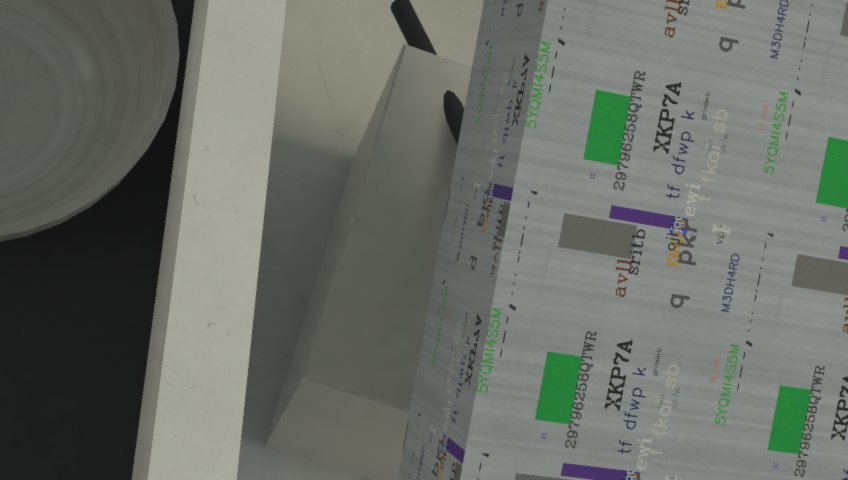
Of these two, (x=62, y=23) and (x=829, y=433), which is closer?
(x=829, y=433)

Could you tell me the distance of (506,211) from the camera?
0.883ft

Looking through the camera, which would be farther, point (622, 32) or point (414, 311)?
point (414, 311)

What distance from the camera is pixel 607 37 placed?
0.269 metres

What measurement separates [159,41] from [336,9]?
79 millimetres

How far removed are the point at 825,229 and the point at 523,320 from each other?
6.6 cm

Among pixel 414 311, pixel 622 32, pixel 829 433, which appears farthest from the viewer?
pixel 414 311

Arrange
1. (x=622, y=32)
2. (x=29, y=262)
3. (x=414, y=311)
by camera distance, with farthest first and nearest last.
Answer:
(x=29, y=262) → (x=414, y=311) → (x=622, y=32)

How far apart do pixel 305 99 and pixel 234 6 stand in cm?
24.0

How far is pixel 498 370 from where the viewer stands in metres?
0.270

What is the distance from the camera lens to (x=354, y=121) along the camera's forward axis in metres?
0.485

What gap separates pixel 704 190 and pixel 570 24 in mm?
42

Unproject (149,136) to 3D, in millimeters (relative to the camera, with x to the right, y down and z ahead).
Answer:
(-81, -30, 421)

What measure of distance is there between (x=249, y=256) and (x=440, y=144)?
0.176 metres

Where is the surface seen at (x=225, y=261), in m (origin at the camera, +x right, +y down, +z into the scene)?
(-0.032, 0.003, 0.228)

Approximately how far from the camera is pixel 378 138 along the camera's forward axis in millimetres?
395

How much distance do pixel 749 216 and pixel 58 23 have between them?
0.886 feet

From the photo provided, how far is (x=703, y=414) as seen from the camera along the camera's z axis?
283 mm

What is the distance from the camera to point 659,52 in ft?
0.894

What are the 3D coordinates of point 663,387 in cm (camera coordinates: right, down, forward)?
(4.7, 2.9, 28.0)

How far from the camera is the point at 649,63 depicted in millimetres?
272

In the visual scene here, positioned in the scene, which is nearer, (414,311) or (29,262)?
(414,311)

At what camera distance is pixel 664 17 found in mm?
272
